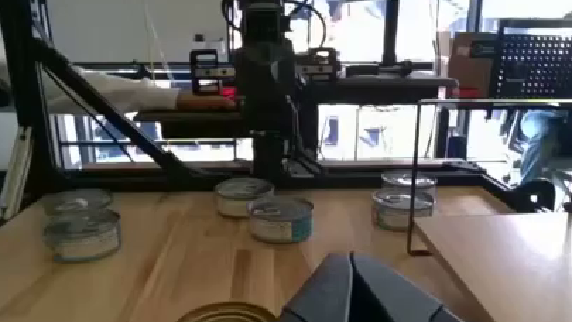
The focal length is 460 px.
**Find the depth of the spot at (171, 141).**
about 31.2 inches

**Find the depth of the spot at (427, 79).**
about 43.0 inches

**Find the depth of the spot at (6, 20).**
about 28.4 inches

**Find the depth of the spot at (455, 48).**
about 94.0 inches

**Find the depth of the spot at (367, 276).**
about 3.4 inches

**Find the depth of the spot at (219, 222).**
about 25.0 inches

